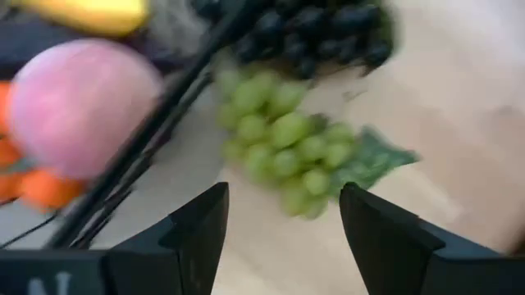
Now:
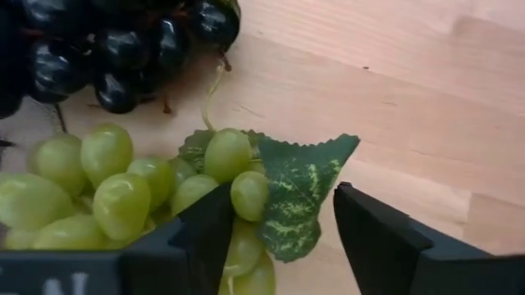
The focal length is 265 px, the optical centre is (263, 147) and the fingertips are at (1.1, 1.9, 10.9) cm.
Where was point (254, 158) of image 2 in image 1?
[353, 141]
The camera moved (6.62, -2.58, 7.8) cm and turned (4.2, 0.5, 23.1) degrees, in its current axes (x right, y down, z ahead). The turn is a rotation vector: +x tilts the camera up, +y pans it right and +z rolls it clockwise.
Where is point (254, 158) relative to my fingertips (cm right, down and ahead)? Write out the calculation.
In image 1: (353, 141)
Lens distortion: small
With the camera's turn undone = (353, 141) rotated by (-4.2, -0.5, -23.1) degrees = (344, 126)
Disparity in x = 344 - 254 = 90 px
Pixels from centre = 344 - 263 = 81 px
Depth = (focal length * move right - pixels from centre * move ahead) / disparity = (265 * 6.62 - 81 * 7.8) / 90 = (1754.3 - 631.8) / 90 = 1122.5 / 90 = 12.5 cm
Right of the camera = (x - centre x) * depth / focal length = (254 - 263) * 12.5 / 265 = -0.4 cm
Down from the camera = (y - centre y) * depth / focal length = (158 - 147) * 12.5 / 265 = 0.5 cm
Offset = (right, down, depth) - fingertips = (-0.4, 0.5, 12.5) - (1.1, 1.9, 10.9) = (-1.5, -1.4, 1.6) cm
If I closed now, would that point be between the fingertips? no
